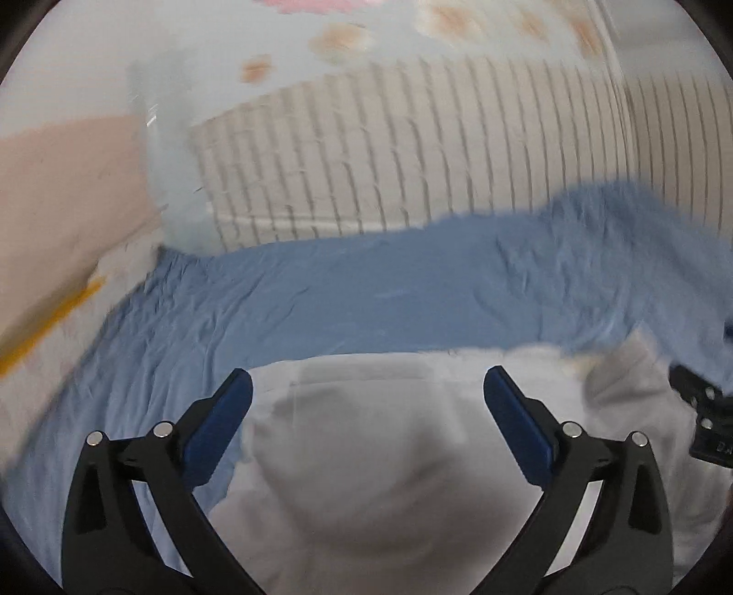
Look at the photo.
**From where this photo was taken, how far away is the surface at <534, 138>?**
About 70.2 centimetres.

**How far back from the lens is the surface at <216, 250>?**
About 118.2 centimetres.

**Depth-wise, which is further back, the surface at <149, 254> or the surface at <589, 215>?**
The surface at <149, 254>.

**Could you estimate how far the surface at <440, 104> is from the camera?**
About 74.3 centimetres.

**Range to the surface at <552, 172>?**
About 73.4 centimetres.

